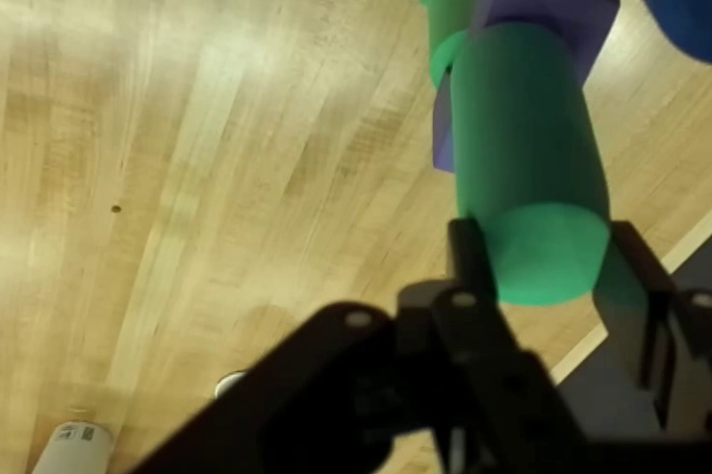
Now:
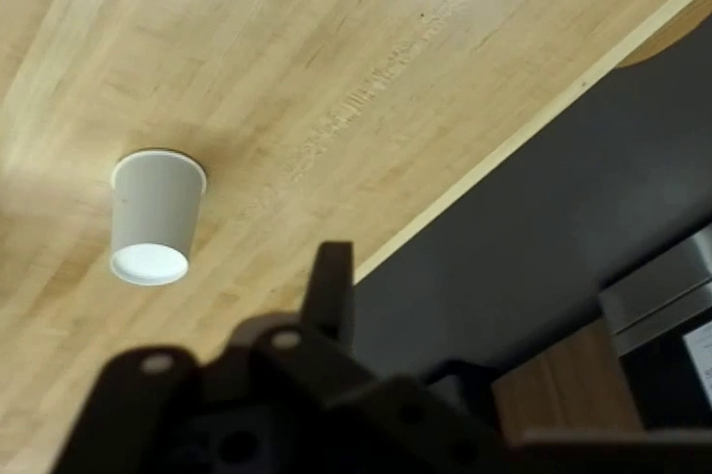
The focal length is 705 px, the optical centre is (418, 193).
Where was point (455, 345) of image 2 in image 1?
hidden
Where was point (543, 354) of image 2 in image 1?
out of view
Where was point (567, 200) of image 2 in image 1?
out of view
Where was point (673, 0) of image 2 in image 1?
out of view
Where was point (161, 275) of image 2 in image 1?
out of view
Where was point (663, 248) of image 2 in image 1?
out of view
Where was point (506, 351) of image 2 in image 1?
out of view
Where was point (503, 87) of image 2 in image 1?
hidden
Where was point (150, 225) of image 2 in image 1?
hidden
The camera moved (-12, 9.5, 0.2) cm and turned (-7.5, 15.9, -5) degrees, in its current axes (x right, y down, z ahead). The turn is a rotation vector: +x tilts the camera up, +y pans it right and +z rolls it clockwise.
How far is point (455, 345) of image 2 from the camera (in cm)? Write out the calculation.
Match in image 1: hidden, so can't triangulate
Depth by eye: about 285.8 cm
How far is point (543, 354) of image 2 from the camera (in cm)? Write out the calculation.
Match in image 1: out of view, so can't triangulate
Depth by eye: about 285.1 cm
